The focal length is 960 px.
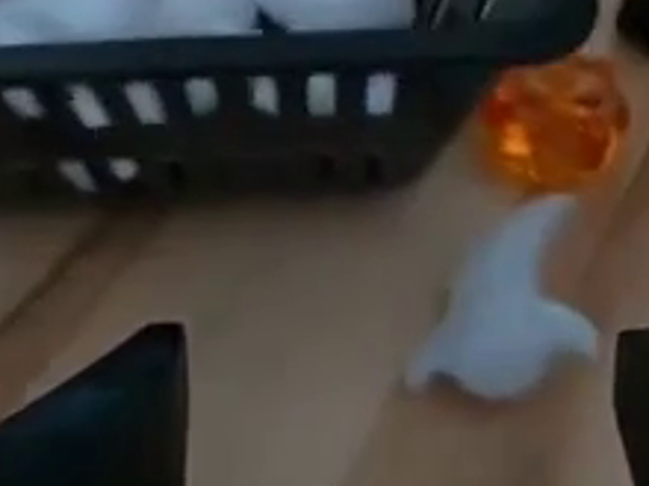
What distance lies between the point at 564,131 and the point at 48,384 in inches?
3.40

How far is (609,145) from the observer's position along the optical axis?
148 mm

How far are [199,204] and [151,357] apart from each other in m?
0.057

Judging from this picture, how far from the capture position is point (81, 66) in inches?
3.84

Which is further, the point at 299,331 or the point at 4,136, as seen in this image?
the point at 299,331

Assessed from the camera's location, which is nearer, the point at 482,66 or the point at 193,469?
the point at 482,66

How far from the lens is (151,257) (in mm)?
147

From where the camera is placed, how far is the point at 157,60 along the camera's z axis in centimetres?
9.8

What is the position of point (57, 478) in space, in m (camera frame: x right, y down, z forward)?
(-0.019, 0.017, 0.070)

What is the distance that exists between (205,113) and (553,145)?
61 millimetres

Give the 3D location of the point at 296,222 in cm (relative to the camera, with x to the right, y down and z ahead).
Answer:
(-0.4, -0.3, 14.8)

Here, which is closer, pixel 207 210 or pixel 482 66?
pixel 482 66

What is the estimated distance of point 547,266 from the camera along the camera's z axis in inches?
5.69

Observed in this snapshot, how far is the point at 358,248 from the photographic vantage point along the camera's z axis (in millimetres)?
146

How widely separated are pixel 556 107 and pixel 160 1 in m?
0.065

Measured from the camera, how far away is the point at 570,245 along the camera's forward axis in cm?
14.6

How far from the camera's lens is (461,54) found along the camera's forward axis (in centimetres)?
9.8

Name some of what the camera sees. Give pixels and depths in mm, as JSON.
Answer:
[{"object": "orange pumpkin-like bead", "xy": [547, 128], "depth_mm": 148}, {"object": "white ghost", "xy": [508, 316], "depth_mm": 135}]
